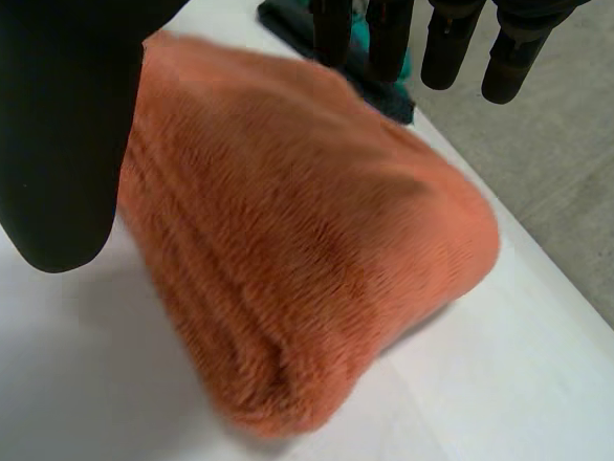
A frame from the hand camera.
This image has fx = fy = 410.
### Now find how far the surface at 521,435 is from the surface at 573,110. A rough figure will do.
Roughly 57 centimeters.

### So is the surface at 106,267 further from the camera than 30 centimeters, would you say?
No.

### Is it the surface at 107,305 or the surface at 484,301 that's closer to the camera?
The surface at 107,305.

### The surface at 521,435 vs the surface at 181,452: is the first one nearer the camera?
No.

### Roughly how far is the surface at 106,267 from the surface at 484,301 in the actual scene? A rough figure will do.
Roughly 28 centimeters.

